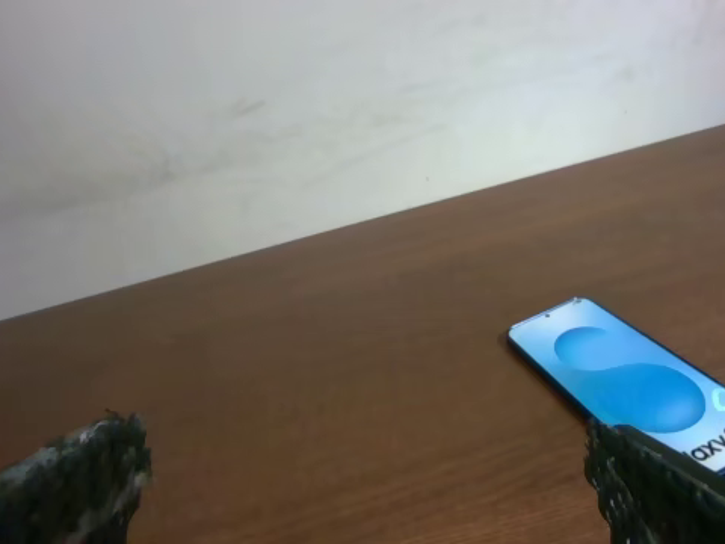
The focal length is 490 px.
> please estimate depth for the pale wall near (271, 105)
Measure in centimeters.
55.7 centimeters.
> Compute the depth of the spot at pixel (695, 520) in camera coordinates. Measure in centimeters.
6.9 centimeters.
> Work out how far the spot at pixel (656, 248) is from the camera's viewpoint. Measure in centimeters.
42.8 centimeters.
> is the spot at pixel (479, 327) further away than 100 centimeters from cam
No.
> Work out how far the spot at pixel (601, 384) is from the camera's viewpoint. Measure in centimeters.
30.3 centimeters.
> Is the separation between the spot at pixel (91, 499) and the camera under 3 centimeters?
No.
